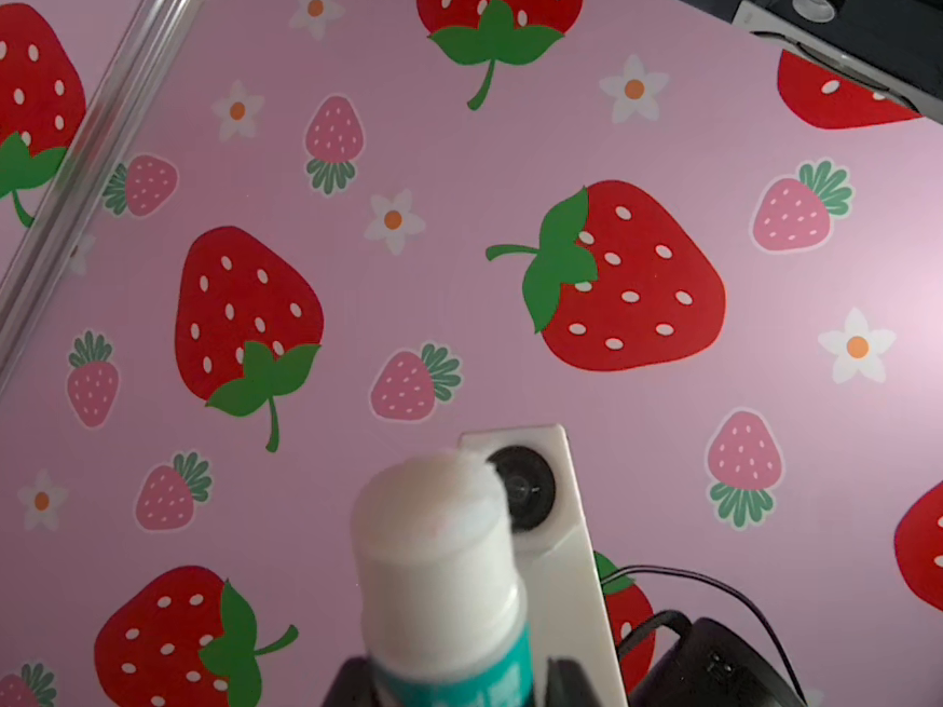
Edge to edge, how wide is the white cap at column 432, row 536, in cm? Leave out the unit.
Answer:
1.6
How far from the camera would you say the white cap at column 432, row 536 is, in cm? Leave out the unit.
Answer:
7.0
